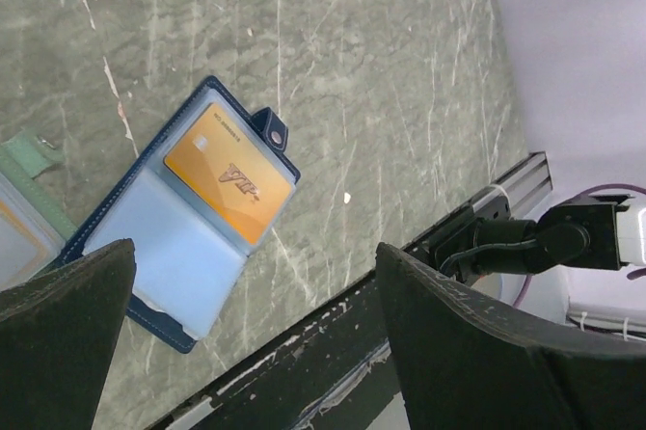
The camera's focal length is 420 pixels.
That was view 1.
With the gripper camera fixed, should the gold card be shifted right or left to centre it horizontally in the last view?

Right

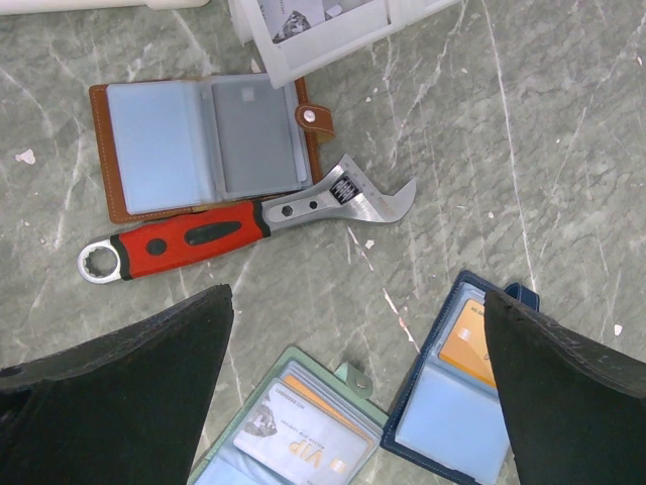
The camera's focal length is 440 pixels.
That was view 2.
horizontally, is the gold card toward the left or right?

Right

